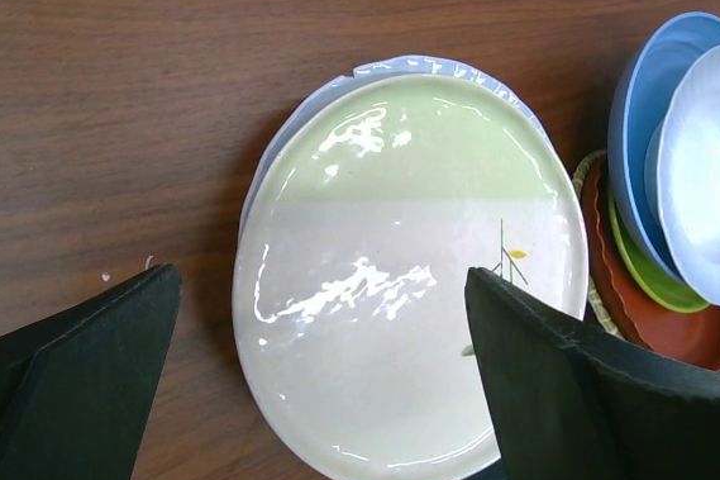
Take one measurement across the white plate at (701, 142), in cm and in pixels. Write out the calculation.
Physical size ~ 15.4 cm
Edges: (701, 57), (701, 294)
Size in pixels = 294 - 57 = 237 px
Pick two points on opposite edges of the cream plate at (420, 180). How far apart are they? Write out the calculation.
Physical size ~ 20.4 cm
Edges: (300, 455), (506, 103)
Size in pixels = sqrt((506 - 300)**2 + (455 - 103)**2) = 408 px
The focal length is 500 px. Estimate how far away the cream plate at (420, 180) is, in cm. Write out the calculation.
Depth = focal length * physical size / size in pixels = 500 * 20.4 / 408 = 25.0 cm
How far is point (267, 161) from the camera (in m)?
0.222
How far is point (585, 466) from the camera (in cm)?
7.6
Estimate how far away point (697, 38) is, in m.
0.357
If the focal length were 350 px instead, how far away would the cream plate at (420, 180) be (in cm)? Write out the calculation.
Depth = focal length * physical size / size in pixels = 350 * 20.4 / 408 = 17.5 cm
